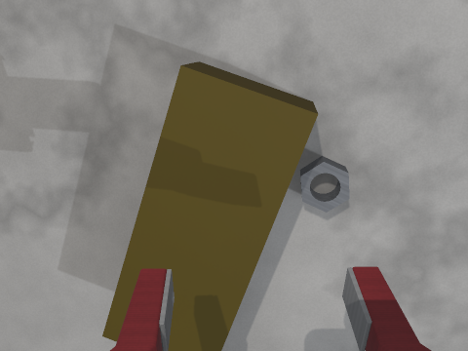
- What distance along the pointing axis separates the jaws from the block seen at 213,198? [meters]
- 0.04 m
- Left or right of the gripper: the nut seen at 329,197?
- right
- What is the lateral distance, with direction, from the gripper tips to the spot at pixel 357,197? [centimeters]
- right by 5 cm
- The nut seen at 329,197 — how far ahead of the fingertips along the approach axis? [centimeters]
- 6 cm
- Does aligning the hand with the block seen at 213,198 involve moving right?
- no
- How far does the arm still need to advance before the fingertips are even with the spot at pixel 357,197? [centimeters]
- 6 cm
